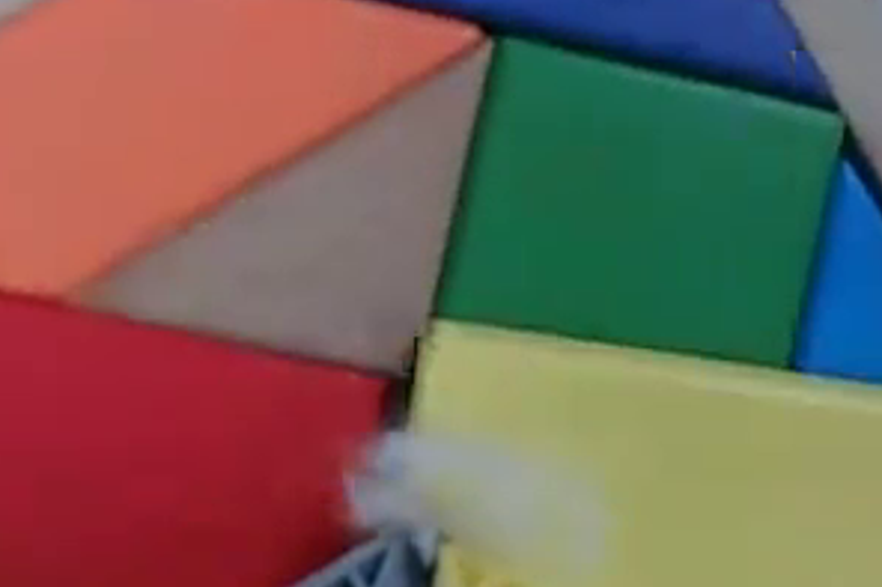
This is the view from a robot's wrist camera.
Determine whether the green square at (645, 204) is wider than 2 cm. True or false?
True
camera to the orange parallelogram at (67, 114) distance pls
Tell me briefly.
12.7 cm, roughly.
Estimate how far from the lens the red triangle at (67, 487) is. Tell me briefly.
13.0 cm, roughly.
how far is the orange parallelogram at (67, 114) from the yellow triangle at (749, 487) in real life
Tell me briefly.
That's roughly 7.4 cm.
